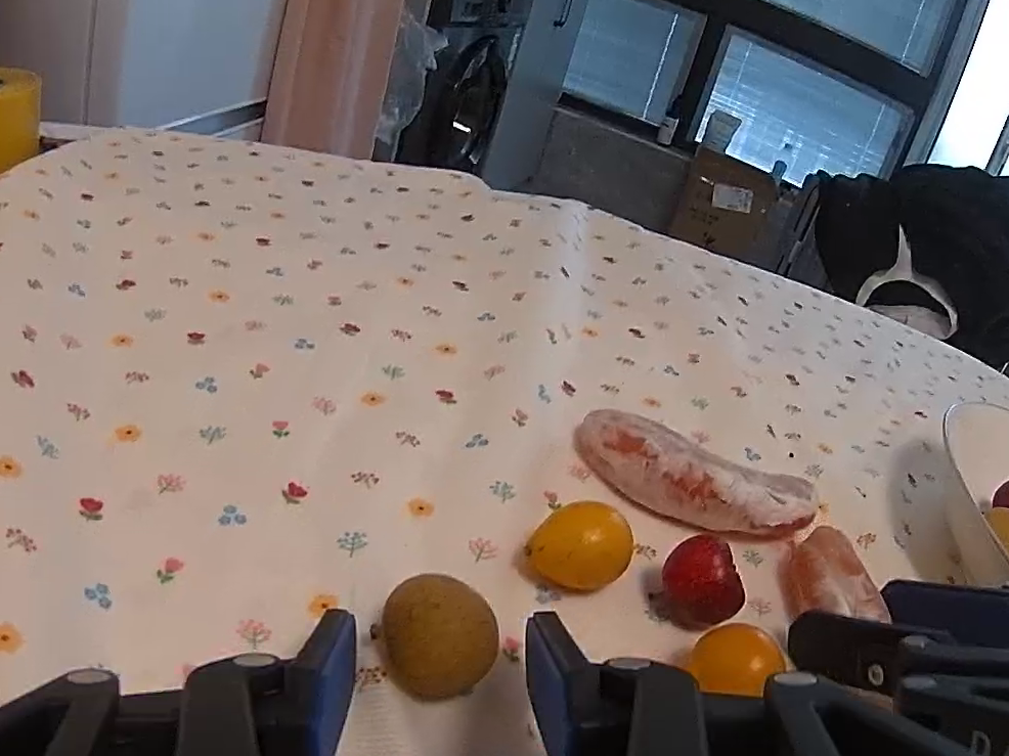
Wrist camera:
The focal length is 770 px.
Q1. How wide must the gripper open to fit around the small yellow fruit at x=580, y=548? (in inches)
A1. 1 inch

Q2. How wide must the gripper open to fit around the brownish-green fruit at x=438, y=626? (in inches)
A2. 1 inch

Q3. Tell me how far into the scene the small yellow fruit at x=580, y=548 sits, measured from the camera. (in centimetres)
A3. 19 centimetres

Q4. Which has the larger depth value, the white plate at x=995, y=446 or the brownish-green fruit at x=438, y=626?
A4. the white plate

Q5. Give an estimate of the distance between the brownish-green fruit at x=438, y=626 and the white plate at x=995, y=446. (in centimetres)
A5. 30 centimetres

